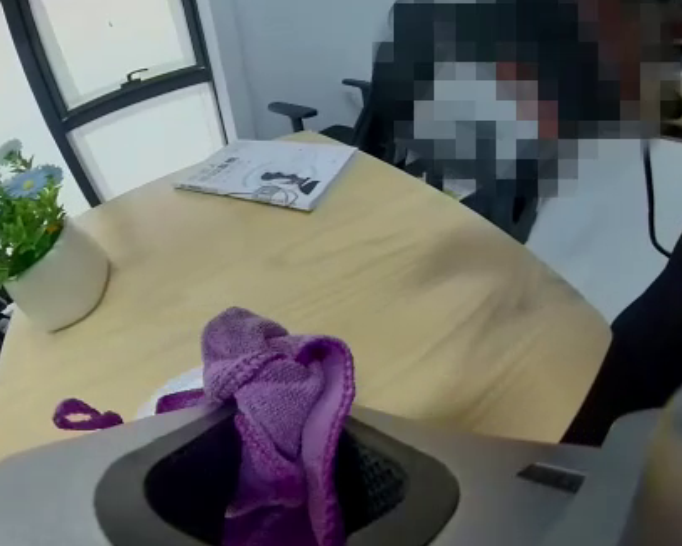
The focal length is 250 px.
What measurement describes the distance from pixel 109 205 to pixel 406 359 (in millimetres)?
515

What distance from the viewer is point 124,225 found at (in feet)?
0.925

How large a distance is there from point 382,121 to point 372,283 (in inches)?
36.44

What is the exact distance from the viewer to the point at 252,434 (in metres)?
0.067

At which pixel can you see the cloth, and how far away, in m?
(282,421), 0.072 m

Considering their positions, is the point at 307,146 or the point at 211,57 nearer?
the point at 307,146

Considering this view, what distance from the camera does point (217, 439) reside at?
6.4 centimetres

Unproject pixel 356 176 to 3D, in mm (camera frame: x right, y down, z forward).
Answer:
(25, -138, 359)

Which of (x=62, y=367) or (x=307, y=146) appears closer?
(x=62, y=367)

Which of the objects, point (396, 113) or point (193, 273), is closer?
point (193, 273)

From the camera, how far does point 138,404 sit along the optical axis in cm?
13.3

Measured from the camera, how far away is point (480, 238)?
0.908ft

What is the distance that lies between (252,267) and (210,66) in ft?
4.858

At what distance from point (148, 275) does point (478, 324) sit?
0.319 meters

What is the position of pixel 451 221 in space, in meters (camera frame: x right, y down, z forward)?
(0.129, -0.058, 0.294)

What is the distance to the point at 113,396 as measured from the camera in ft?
0.433

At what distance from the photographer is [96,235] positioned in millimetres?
267

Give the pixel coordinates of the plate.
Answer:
[151,402]

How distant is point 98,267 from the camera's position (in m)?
0.191
